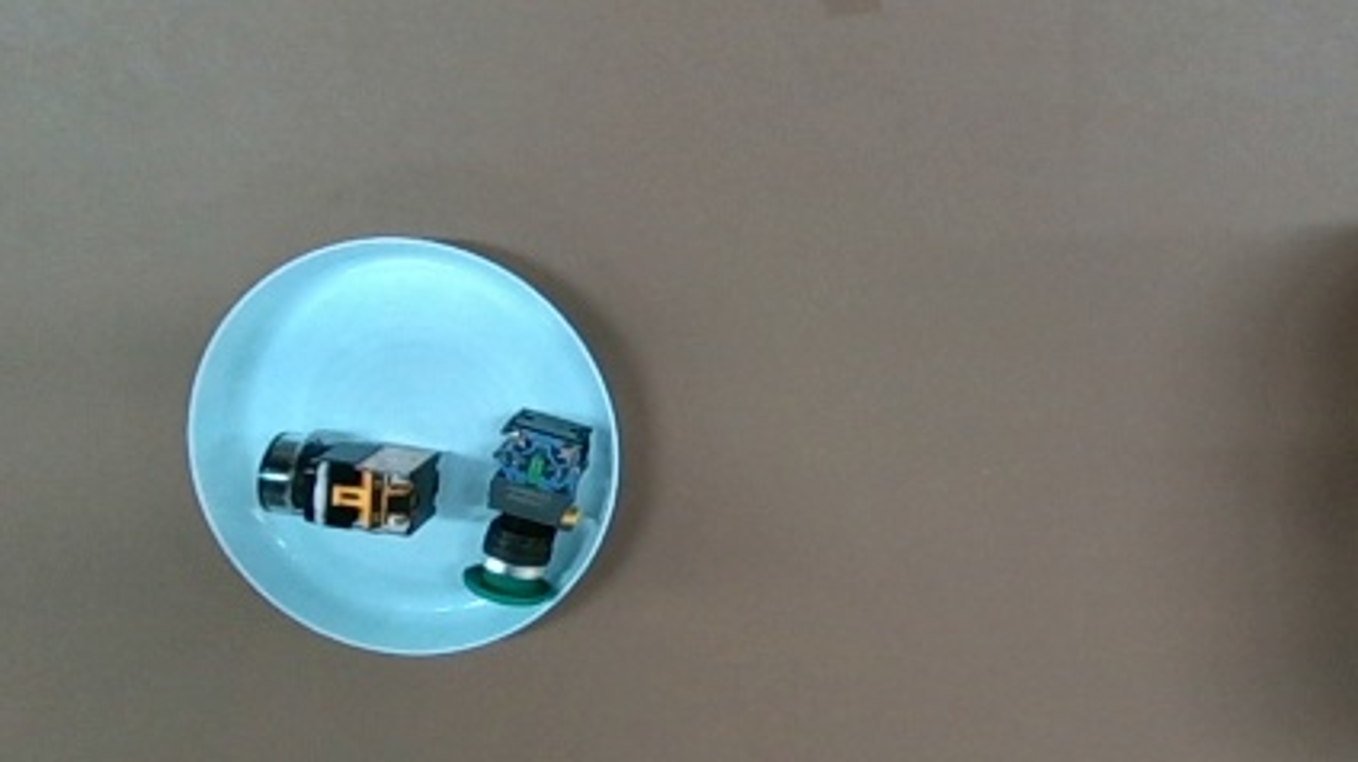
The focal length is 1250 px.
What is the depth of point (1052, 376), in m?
0.544
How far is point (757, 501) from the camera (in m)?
0.555
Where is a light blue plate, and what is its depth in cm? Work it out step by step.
Position in the image: (385, 340)
Endpoints: (260, 589), (547, 302)
Apparent span = √((547 − 260)² + (589 − 302)²) = 406 px
True span ≈ 18.2 cm
Depth = focal length × true span / apparent span = 1250 × 18.2 / 406 = 56.0 cm
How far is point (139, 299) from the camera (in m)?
0.539
